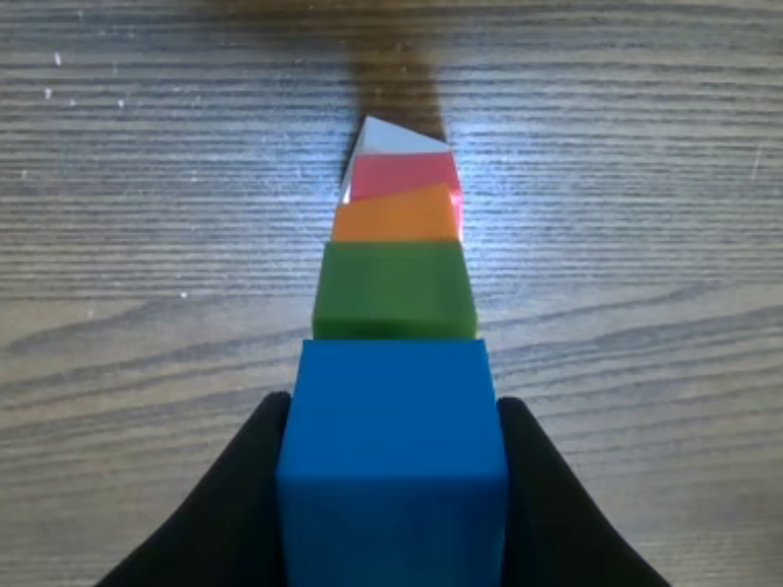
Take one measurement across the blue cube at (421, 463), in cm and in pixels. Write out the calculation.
Physical span: about 2.6 cm
Opposite edges: (279, 463), (505, 463)
Span in pixels = 505 - 279 = 226 px
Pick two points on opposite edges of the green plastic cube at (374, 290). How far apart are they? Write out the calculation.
Physical span: about 2.5 cm
Opposite edges: (318, 290), (470, 290)
Span in pixels = 470 - 318 = 152 px
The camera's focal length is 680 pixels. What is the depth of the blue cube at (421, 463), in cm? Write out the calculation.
Distance from the camera = focal length * physical span / span in pixels = 680 * 2.6 / 226 = 7.8 cm
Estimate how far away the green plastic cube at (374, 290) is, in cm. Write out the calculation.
Distance from the camera = focal length * physical span / span in pixels = 680 * 2.5 / 152 = 11.2 cm
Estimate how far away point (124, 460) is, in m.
0.25
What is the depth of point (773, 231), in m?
0.22
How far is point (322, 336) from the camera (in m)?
0.10
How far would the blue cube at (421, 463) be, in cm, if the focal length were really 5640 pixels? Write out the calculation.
Distance from the camera = focal length * physical span / span in pixels = 5640 * 2.6 / 226 = 64.9 cm
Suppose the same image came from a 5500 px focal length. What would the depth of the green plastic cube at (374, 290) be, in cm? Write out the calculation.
Distance from the camera = focal length * physical span / span in pixels = 5500 * 2.5 / 152 = 90.5 cm
